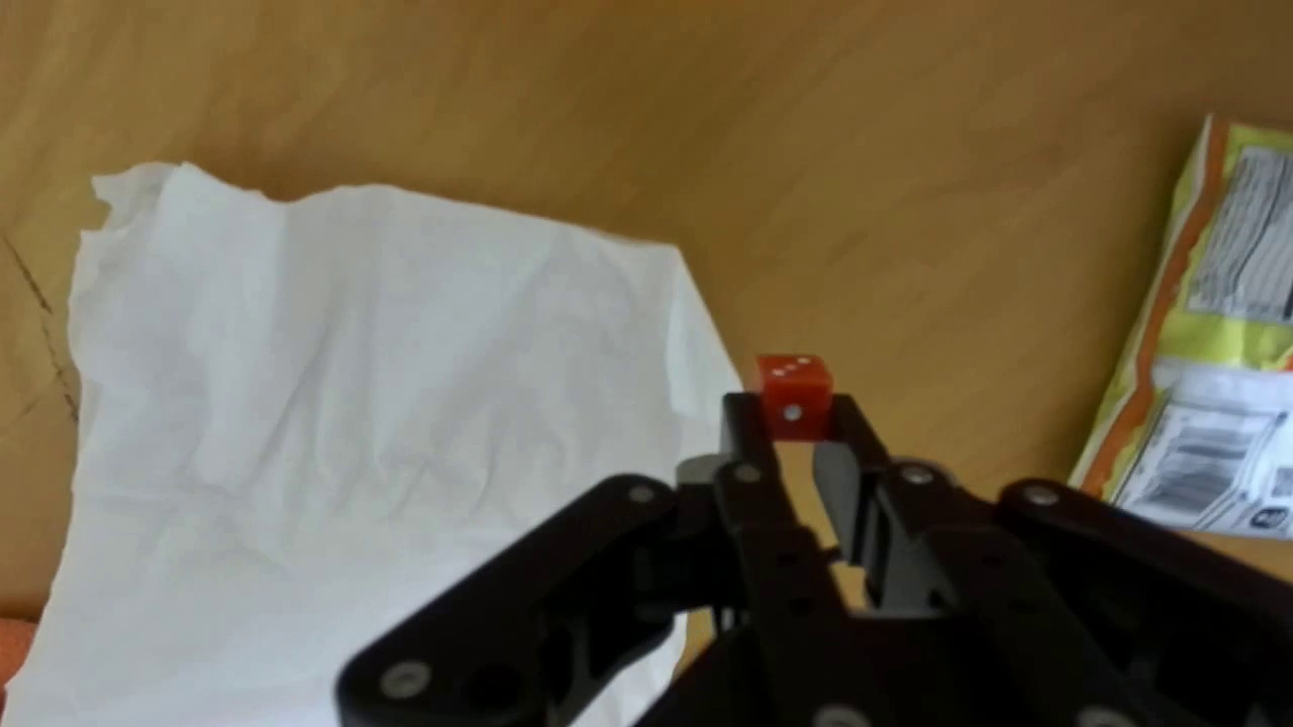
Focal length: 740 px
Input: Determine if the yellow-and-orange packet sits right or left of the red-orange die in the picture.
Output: right
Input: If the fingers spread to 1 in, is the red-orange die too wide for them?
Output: no
